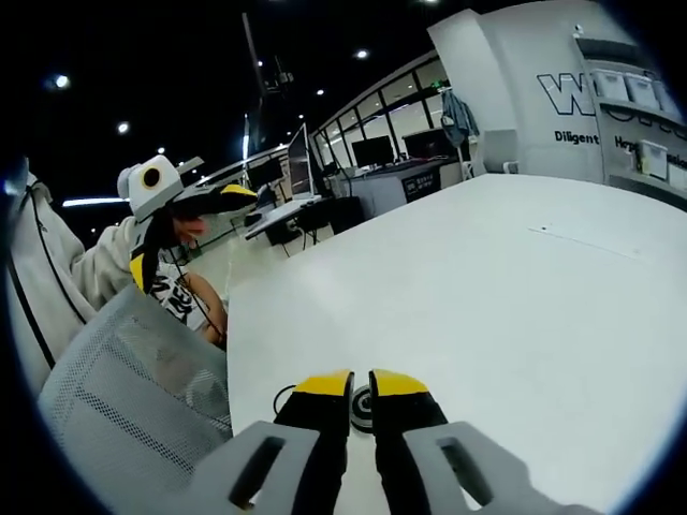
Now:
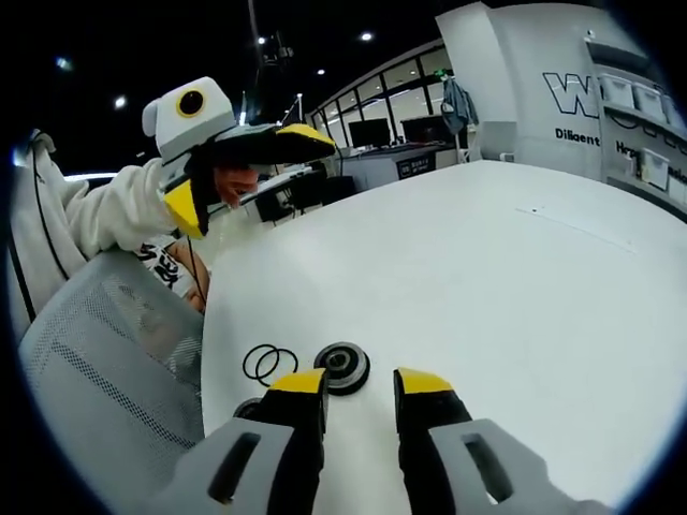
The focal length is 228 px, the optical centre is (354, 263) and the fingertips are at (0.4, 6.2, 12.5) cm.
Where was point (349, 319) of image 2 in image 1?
[363, 342]
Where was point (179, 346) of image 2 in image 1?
[195, 378]
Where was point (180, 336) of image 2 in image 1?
[196, 369]
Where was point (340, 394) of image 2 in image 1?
[365, 431]
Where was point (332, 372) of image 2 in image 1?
[360, 413]
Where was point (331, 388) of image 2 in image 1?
[356, 425]
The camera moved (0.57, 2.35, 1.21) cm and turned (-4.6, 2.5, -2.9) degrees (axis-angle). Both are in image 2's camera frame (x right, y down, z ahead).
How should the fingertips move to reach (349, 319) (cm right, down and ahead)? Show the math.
Match in image 1: (363, 342)
Lens distortion: too large to triangulate
Depth: about 22.6 cm
Right of the camera = (x - centre x) * depth / focal length = (349 - 354) * 22.6 / 228 = -0.5 cm
Down from the camera = (y - centre y) * depth / focal length = (319 - 263) * 22.6 / 228 = 5.6 cm
From the fingertips = (right, down, depth) - fingertips = (-0.5, 5.6, 22.6) - (0.4, 6.2, 12.5) = (-0.9, -0.6, 10.1) cm
If I closed now, would that point be between the fingertips? no
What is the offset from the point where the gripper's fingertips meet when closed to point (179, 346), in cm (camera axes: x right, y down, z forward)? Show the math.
Match in image 1: (195, 378)
Lens distortion: too large to triangulate
Depth: about 21.8 cm
Right of the camera: about -22.9 cm
Down from the camera: about 10.8 cm
From the fingertips = (right, down, depth) - fingertips = (-22.9, 10.8, 21.8) - (0.4, 6.2, 12.5) = (-23.3, 4.6, 9.3) cm
If I closed now, would that point be between the fingertips? no
